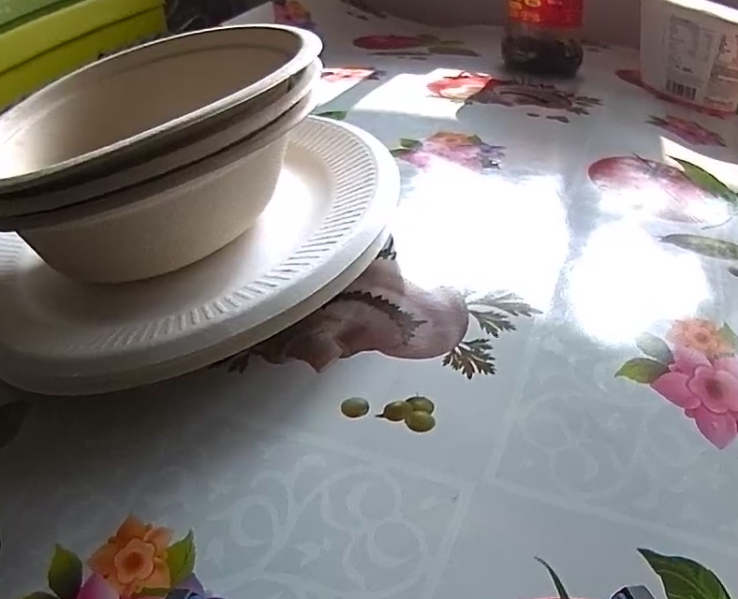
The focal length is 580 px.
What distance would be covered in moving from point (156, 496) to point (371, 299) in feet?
0.310

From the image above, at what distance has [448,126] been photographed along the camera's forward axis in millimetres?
323

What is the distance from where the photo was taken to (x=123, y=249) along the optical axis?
16.5cm

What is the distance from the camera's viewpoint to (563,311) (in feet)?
0.609

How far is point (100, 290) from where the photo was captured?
191 millimetres

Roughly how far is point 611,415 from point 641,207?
5.36 inches

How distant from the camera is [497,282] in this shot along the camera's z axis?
200 millimetres

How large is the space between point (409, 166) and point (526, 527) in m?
0.197

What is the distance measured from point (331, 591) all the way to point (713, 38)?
0.443 meters

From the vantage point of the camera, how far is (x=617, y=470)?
0.134 meters

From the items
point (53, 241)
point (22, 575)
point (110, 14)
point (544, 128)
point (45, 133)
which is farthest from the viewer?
point (110, 14)

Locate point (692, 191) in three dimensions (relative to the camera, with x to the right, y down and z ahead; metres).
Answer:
(0.162, -0.064, 0.262)

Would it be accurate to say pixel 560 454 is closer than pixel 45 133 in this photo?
Yes

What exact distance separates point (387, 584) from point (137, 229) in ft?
0.391

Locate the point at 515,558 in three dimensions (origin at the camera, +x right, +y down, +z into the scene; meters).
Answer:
(0.033, 0.057, 0.117)

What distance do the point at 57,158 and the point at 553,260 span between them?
20.1 centimetres

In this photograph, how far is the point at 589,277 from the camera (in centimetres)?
20.1

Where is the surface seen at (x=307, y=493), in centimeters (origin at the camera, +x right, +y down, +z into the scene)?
(-1.6, 4.7, 13.6)

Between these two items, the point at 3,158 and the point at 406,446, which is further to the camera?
the point at 3,158

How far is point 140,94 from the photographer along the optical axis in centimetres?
23.0

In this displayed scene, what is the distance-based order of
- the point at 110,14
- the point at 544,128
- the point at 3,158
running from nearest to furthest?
the point at 3,158, the point at 544,128, the point at 110,14

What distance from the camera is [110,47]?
1.714 feet

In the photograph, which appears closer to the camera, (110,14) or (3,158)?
(3,158)
